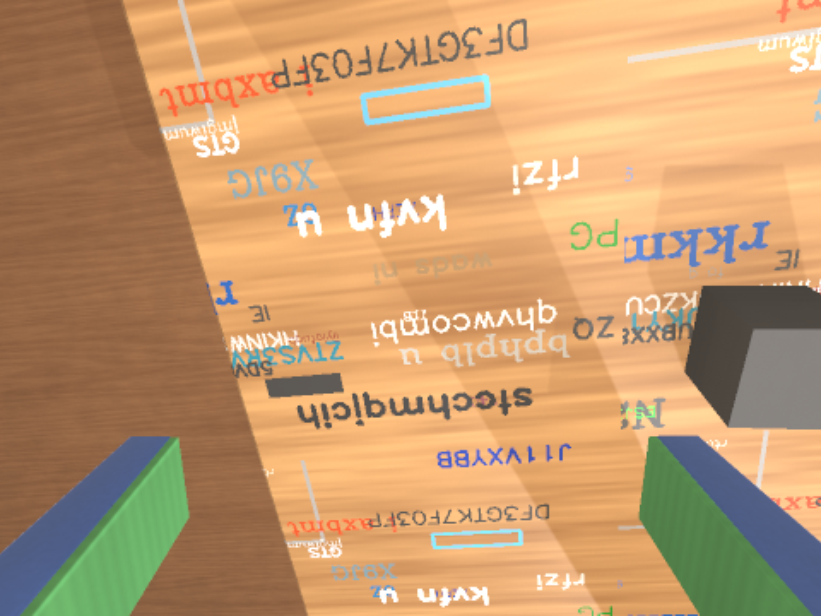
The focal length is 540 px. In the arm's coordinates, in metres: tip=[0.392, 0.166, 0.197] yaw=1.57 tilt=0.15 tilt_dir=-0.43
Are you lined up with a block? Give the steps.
Block: at (779, 356)
Going straight down, the gripper lands at: (432, 237)
Gap right in the picture: about 0.116 m
Gap up in the picture: about -0.028 m
Picture right, in the arm's axes = (cos(yaw), sin(yaw)) = (cos(1.57), sin(1.57)) = (0.001, 1.000)
Picture up, in the arm's axes = (-sin(yaw), cos(yaw)) = (-1.000, 0.001)
Move = gap right * picture right + gap up * picture up = 0.116 * (0.001, 1.000) + (-0.028) * (-1.000, 0.001) = (0.028, 0.116) m
New position = tip + move = (0.392, 0.166) + (0.028, 0.116) = (0.420, 0.282) m
Distance to move = sqrt(0.028^2 + 0.116^2) = 0.119 m
Lined up (within 0.02 m)? 0.119 >= 0.02, so no
